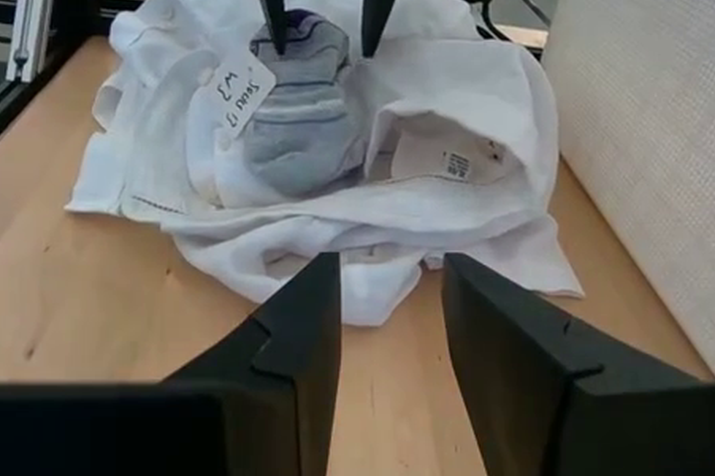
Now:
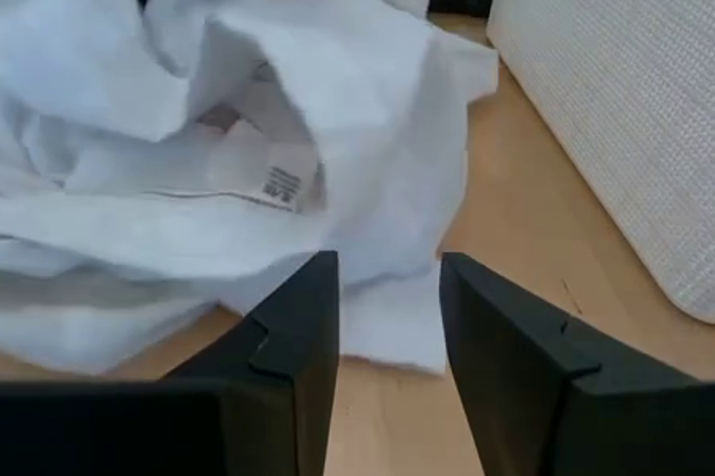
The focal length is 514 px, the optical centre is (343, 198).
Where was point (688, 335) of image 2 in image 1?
out of view
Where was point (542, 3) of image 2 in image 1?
[587, 83]
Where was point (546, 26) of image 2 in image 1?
[590, 103]
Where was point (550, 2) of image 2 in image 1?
[595, 82]
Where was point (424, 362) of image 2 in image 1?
hidden
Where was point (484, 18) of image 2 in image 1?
hidden
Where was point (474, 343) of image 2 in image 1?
on the gripper
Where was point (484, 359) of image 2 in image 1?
on the gripper
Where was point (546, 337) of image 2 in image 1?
on the gripper
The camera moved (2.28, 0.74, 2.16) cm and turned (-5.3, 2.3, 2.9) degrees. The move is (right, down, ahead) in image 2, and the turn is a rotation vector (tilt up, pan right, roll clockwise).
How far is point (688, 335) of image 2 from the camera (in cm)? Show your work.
In image 1: out of view, so can't triangulate
Depth by eye ≈ 26.7 cm
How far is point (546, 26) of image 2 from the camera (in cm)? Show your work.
In image 1: (590, 103)
Lens distortion: small
Corrected for the turn = (590, 103) rotated by (5.3, -2.3, -2.9) degrees = (564, 43)
Parallax in x = 564 - 546 = 18 px
Pixels from centre = 564 - 343 = 221 px
Depth = (focal length × move right - pixels from centre × move ahead) / parallax = (514 × 2.28 - 221 × 2.16) / 18 = (1171.92 - 477.36) / 18 = 694.56 / 18 = 38.6 cm
